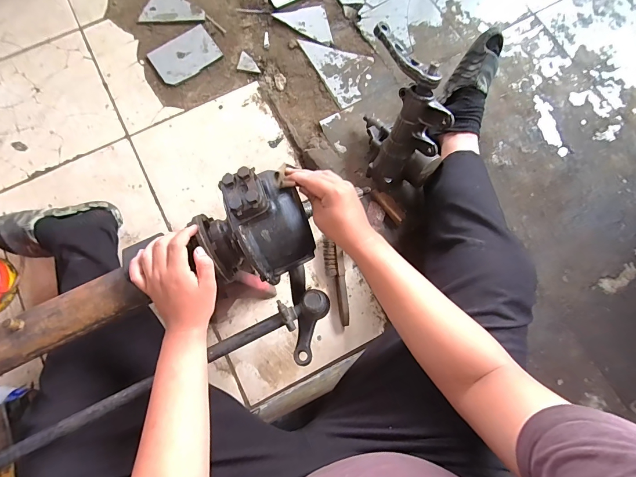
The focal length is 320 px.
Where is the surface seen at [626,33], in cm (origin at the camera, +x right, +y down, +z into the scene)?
(89.8, -59.7, 94.2)

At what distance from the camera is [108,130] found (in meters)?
0.908

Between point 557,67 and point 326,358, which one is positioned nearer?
point 326,358

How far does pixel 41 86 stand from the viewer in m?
0.924

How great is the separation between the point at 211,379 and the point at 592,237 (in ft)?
3.398

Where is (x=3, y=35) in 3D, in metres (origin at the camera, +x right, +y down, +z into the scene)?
(-0.916, -0.591, 0.942)

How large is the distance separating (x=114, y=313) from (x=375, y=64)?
901 millimetres

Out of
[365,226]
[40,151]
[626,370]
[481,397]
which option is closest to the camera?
[481,397]

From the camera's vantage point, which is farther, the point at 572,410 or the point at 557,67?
the point at 557,67

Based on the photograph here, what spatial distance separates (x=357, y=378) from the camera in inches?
21.72

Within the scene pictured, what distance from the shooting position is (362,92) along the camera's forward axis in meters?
0.927

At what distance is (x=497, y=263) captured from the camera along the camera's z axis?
0.536m

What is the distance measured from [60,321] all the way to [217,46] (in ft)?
2.740

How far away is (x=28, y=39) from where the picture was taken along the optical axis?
3.095ft

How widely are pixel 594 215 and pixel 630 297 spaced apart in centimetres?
21.8

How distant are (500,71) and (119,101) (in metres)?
1.102

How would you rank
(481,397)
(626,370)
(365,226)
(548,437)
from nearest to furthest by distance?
(548,437) → (481,397) → (365,226) → (626,370)

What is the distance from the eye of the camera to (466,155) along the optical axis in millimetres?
757

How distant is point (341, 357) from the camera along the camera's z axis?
31.31 inches

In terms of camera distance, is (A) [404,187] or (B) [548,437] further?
(A) [404,187]

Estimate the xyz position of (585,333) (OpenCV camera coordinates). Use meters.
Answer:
(0.657, 0.233, 0.794)

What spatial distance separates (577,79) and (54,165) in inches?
58.24

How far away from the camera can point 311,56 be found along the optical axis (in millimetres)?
948
